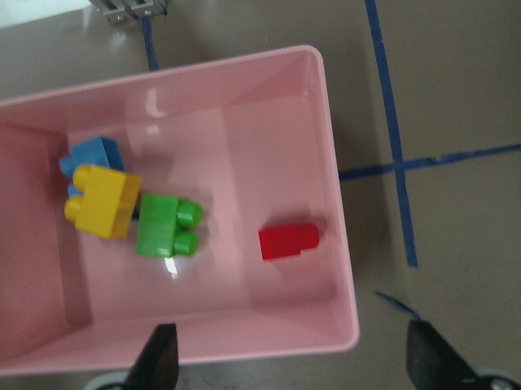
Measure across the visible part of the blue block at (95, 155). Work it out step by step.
Physical span: about 6.1 cm
Edge pixels: (59, 160), (119, 152)
Span in pixels = sqrt((119 - 59)^2 + (160 - 152)^2) = 61 px
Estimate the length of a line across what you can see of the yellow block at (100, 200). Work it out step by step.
Physical span: about 6.2 cm
Edge pixels: (91, 233), (110, 170)
Span in pixels = sqrt((110 - 91)^2 + (233 - 170)^2) = 66 px
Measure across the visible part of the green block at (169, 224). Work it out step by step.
Physical span: about 5.9 cm
Edge pixels: (165, 256), (173, 197)
Span in pixels = sqrt((173 - 165)^2 + (256 - 197)^2) = 60 px
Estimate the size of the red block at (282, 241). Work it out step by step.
Physical span: about 5.9 cm
Edge pixels: (261, 245), (319, 235)
Span in pixels = sqrt((319 - 261)^2 + (245 - 235)^2) = 59 px
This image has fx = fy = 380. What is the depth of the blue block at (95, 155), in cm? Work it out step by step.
Depth = focal length * physical span / span in pixels = 380 * 6.1 / 61 = 38.0 cm
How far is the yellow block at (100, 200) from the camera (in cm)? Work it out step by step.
Depth = focal length * physical span / span in pixels = 380 * 6.2 / 66 = 35.7 cm
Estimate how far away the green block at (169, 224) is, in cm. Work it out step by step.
Depth = focal length * physical span / span in pixels = 380 * 5.9 / 60 = 37.4 cm
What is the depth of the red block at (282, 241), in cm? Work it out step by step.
Depth = focal length * physical span / span in pixels = 380 * 5.9 / 59 = 38.0 cm
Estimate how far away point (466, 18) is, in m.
0.376
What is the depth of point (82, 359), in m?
0.330
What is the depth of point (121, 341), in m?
0.362
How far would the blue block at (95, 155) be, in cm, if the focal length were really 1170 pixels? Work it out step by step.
Depth = focal length * physical span / span in pixels = 1170 * 6.1 / 61 = 117.0 cm
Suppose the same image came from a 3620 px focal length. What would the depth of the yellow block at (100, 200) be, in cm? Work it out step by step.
Depth = focal length * physical span / span in pixels = 3620 * 6.2 / 66 = 340.1 cm
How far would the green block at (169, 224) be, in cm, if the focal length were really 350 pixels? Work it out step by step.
Depth = focal length * physical span / span in pixels = 350 * 5.9 / 60 = 34.4 cm
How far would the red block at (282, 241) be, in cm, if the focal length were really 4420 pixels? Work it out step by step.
Depth = focal length * physical span / span in pixels = 4420 * 5.9 / 59 = 442.0 cm
